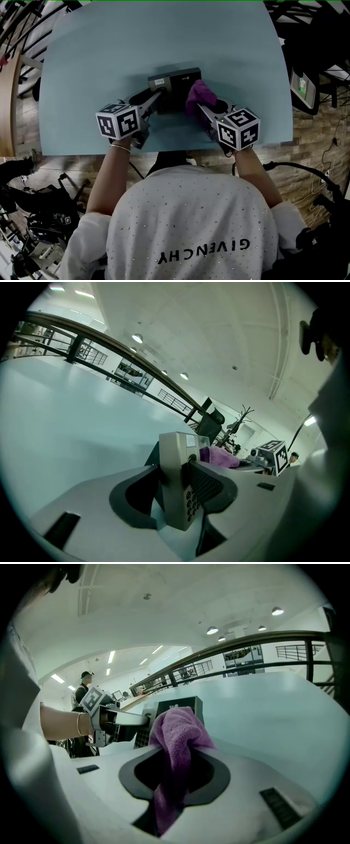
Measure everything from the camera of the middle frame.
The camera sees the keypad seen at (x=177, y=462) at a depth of 0.10 meters.
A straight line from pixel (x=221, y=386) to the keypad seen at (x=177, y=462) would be 4.79 meters long.
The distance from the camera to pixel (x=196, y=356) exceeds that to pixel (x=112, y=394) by 3.05 meters.
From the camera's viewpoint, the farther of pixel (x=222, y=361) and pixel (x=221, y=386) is pixel (x=221, y=386).
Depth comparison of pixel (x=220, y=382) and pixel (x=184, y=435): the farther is pixel (x=220, y=382).
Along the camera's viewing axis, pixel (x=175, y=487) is 0.09 meters out.
